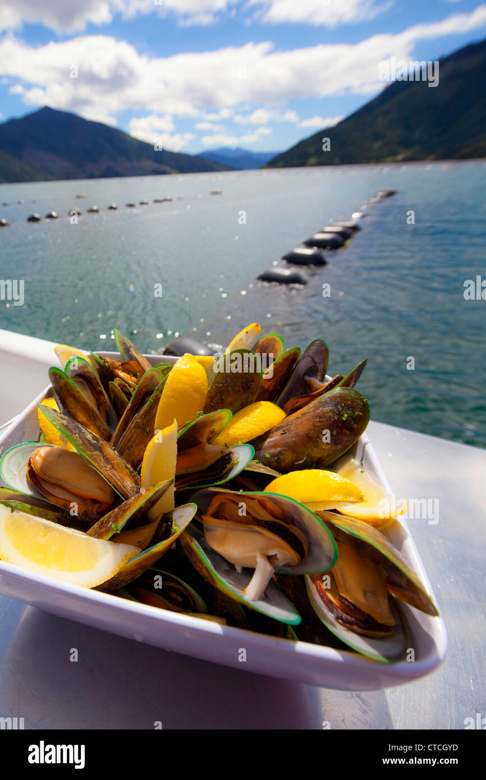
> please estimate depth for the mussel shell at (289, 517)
From where the picture was taken, the mussel shell at (289, 517) is about 0.328 m away.
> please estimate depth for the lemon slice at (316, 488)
From where the picture was taken, the lemon slice at (316, 488) is about 0.348 m away.
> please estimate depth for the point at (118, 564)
From where the picture was taken, the point at (118, 564) is about 0.307 m away.
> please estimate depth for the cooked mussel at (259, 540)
From where the picture was taken, the cooked mussel at (259, 540) is about 0.335 m away.
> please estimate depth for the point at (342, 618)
From where the picture was taken, the point at (342, 618) is about 0.300 m away.
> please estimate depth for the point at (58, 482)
From where the picture was taken, the point at (58, 482) is about 0.385 m away.
